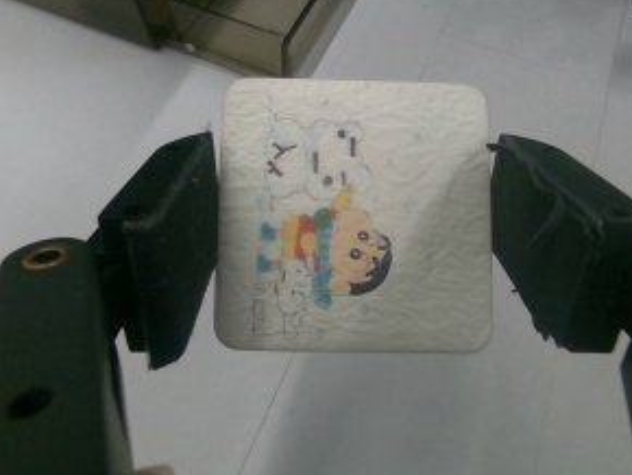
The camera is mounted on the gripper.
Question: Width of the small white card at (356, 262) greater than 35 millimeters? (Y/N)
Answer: Y.

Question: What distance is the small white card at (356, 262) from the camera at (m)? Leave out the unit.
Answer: 0.097

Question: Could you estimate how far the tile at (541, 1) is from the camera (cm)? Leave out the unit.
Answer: 28.2

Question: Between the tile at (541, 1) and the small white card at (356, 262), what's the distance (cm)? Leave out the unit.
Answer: 26.1

